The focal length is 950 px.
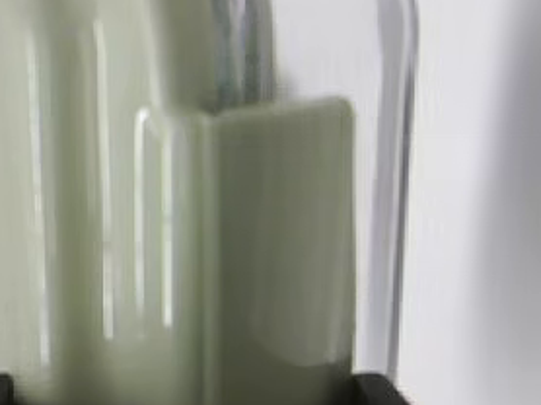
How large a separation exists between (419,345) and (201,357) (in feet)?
0.600

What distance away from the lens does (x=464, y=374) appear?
25.8 centimetres

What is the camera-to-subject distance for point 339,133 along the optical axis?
0.102 m

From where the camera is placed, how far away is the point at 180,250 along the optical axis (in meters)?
0.091

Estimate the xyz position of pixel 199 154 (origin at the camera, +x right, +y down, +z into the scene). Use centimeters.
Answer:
(-0.7, -0.4, 8.9)

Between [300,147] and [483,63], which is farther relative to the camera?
[483,63]

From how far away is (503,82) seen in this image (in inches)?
9.70

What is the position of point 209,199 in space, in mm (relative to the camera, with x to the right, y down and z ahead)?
(-6, 0, 90)

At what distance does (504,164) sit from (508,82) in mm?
20

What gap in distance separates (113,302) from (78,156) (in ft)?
0.050

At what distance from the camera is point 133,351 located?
0.313 ft

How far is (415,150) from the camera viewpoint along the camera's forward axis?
0.873 feet

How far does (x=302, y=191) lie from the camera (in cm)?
9.8

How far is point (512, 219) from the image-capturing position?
246 millimetres

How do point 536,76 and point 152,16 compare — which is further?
point 536,76

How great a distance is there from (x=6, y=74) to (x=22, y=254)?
0.063 feet

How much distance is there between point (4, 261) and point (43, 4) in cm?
3.0

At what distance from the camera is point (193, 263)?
0.300 ft

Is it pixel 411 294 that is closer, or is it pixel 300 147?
pixel 300 147

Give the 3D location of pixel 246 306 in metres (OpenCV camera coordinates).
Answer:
(-0.002, 0.010, 0.095)

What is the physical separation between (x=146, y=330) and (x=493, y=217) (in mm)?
170
